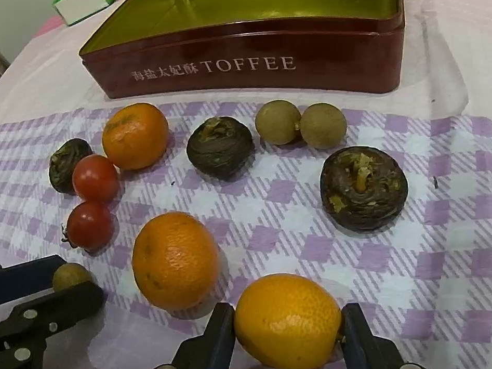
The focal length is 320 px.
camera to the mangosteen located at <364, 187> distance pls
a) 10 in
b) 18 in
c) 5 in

c)

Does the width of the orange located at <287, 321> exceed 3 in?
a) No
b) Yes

a)

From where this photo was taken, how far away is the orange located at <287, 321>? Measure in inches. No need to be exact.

4 in.

